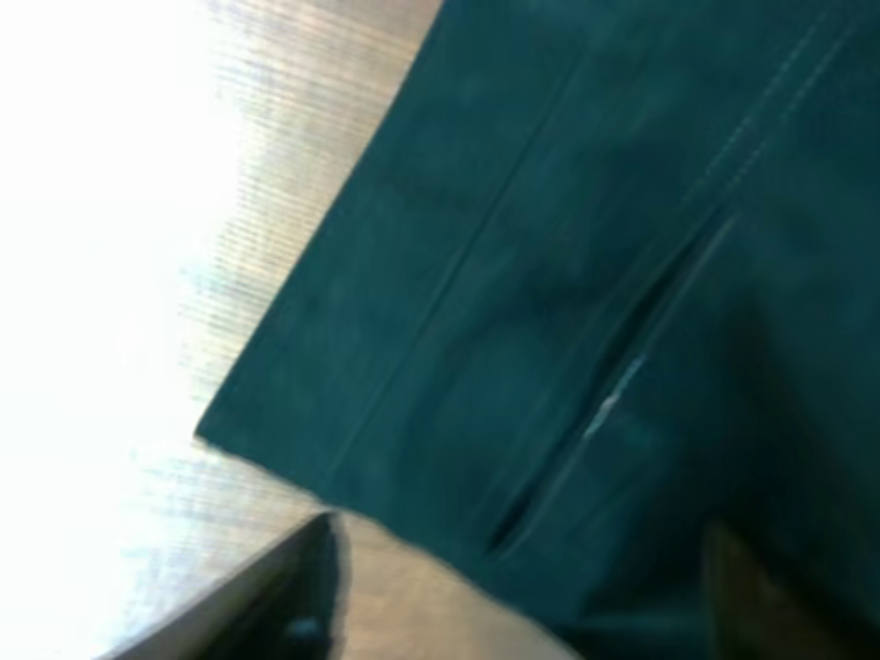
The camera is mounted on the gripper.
> whats the distance to the fabric at (x=703, y=283) from the gripper fingers
Reply in plain English.
The fabric at (x=703, y=283) lies roughly 0.133 metres from the fingertips.
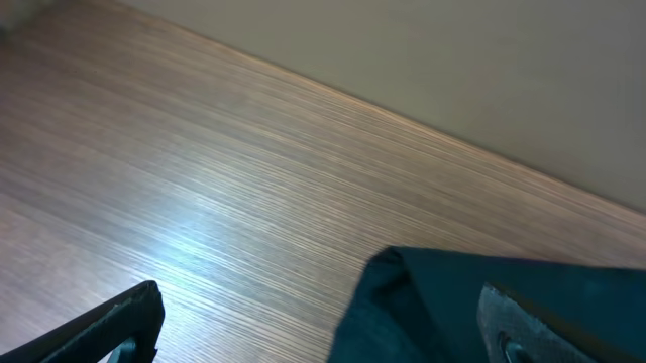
> whats the distance to the black cloth at (x=409, y=323) from the gripper fingers
Reply in plain English.
The black cloth at (x=409, y=323) lies roughly 0.160 metres from the fingertips.
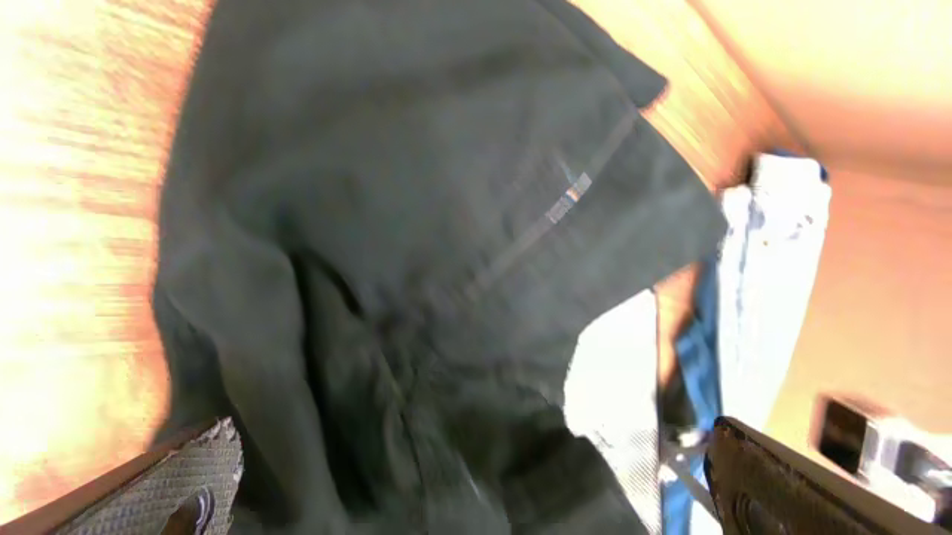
> whats the distance to the black cloth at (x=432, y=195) from the gripper fingers
Reply in plain English.
The black cloth lies roughly 0.114 metres from the fingertips.
